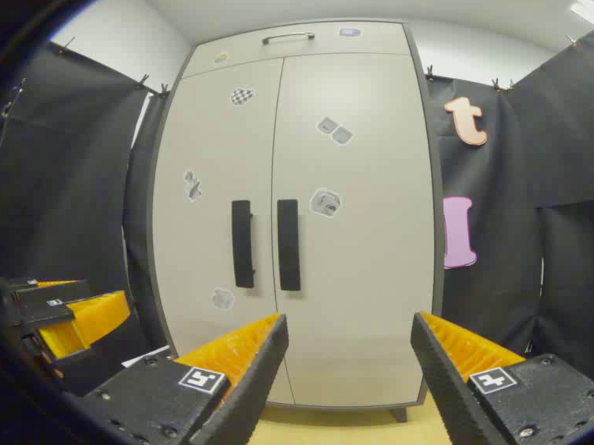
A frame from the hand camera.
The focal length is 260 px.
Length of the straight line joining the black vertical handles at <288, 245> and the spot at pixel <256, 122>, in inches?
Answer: About 10.0 in.
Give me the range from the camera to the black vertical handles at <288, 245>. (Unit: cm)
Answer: Looks like 37.1 cm.
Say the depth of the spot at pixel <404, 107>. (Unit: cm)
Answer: It's 36.1 cm away.
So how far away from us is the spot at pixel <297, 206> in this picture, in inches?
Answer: 14.5 in.
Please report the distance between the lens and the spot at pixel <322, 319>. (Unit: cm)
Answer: Around 38.6 cm.
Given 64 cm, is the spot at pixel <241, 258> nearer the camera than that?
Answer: Yes.
